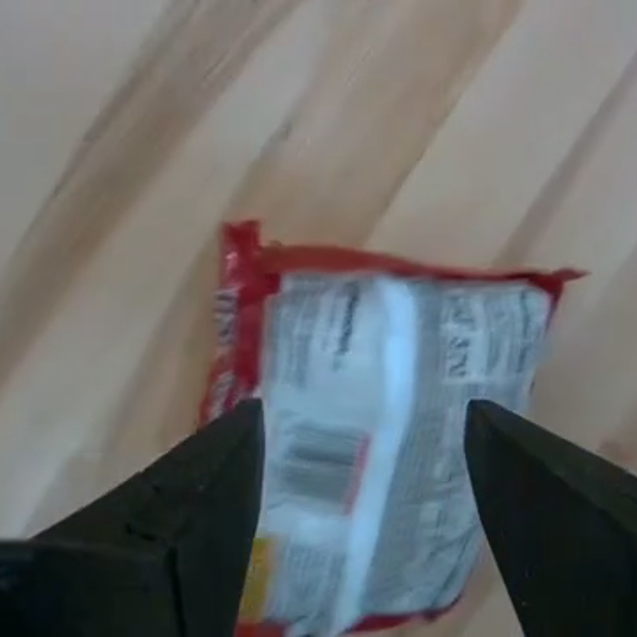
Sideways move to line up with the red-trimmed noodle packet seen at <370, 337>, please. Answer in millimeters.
Right: 6 mm.
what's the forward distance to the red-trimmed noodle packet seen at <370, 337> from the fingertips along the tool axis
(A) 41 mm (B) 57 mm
(B)
